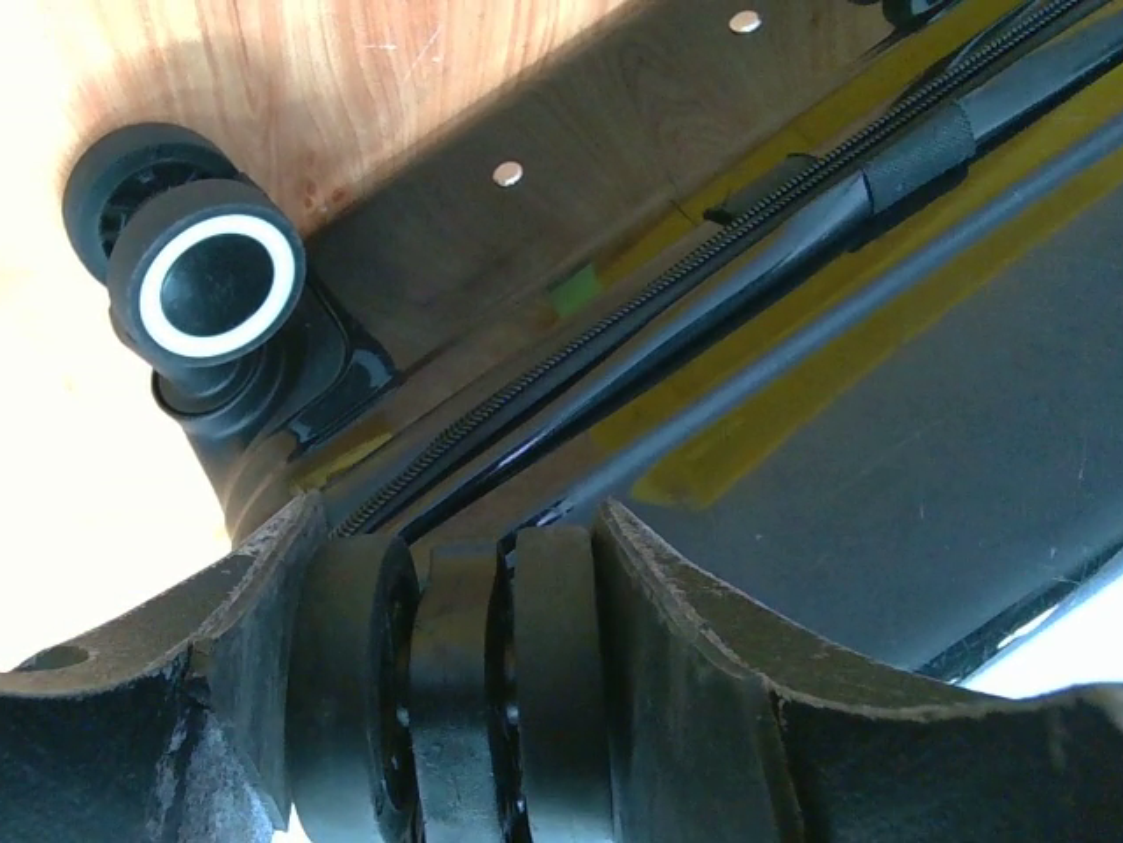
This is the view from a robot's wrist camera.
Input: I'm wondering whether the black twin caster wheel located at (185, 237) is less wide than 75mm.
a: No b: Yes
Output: b
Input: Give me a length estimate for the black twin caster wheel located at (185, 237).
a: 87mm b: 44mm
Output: a
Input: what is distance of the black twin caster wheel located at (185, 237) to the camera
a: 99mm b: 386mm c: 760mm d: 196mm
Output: d
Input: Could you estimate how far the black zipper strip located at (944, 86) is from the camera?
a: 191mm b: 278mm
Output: a
